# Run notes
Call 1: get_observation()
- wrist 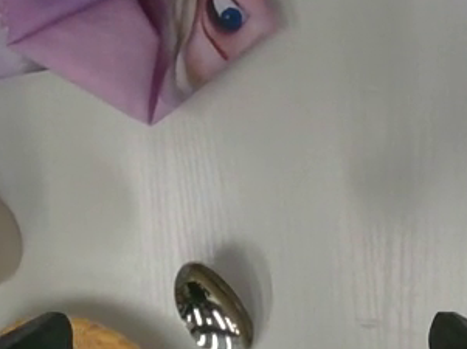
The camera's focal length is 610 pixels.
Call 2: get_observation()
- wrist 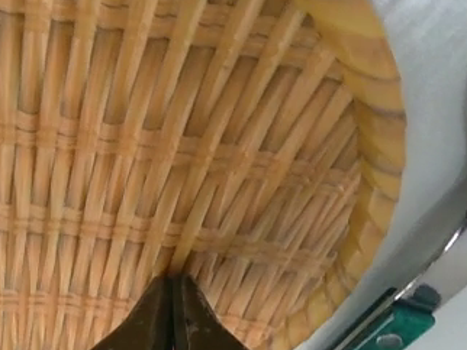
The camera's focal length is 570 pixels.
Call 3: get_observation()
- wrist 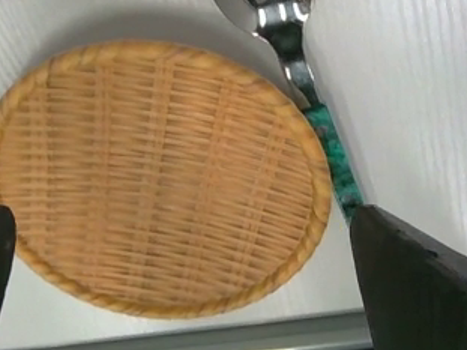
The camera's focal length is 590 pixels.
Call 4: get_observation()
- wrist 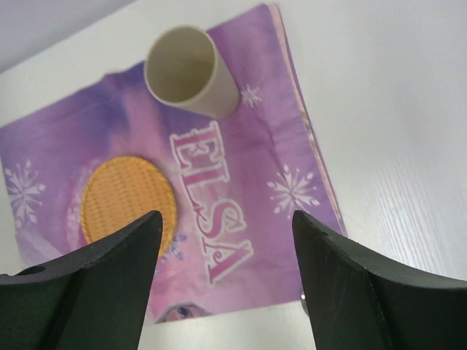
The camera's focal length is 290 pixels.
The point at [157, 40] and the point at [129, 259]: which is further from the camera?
point at [157, 40]
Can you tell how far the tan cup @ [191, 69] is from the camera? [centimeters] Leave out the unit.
37.6
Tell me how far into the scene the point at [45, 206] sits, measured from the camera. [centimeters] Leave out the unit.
51.7
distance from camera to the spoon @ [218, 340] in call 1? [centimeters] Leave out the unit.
31.0
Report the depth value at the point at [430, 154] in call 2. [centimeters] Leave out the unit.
12.1
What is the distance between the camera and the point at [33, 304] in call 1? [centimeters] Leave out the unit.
37.7
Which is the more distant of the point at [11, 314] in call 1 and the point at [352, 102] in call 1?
point at [11, 314] in call 1
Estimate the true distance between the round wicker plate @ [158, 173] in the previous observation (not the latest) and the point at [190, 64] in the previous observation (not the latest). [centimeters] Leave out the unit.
7.4
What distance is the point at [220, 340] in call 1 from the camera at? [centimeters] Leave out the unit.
31.0
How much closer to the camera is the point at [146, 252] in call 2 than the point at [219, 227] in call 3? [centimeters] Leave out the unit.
19.1
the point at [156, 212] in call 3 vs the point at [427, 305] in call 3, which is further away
point at [156, 212] in call 3
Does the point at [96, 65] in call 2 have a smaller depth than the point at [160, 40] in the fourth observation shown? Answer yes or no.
yes
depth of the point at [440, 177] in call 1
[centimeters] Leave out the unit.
26.6
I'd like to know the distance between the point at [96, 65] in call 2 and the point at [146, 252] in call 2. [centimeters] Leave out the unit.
4.6
